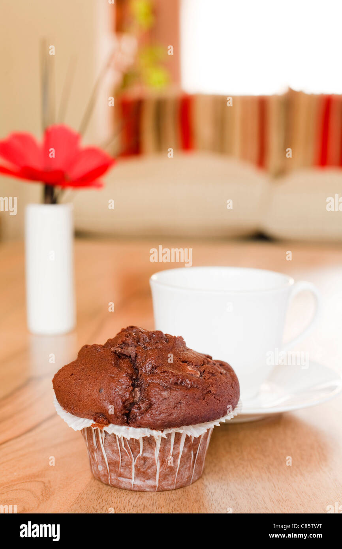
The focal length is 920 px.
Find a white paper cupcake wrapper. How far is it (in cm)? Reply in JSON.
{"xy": [141, 431], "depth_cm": 42.2}
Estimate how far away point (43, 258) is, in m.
0.722
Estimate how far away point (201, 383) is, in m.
0.434
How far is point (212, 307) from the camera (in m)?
0.505
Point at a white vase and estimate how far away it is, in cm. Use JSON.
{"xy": [49, 268], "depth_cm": 72.1}
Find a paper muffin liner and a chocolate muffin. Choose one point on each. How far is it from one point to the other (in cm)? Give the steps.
Paper muffin liner: at (145, 453), depth ≈ 43.2 cm
Chocolate muffin: at (145, 407), depth ≈ 42.2 cm
Difference across the image ≈ 2.3 cm
Depth difference = 43.2 − 42.2 = 1.0 cm
Total distance = √(difference across the image² + depth difference²) = √(2.3² + 1.0²) = 2.5 cm
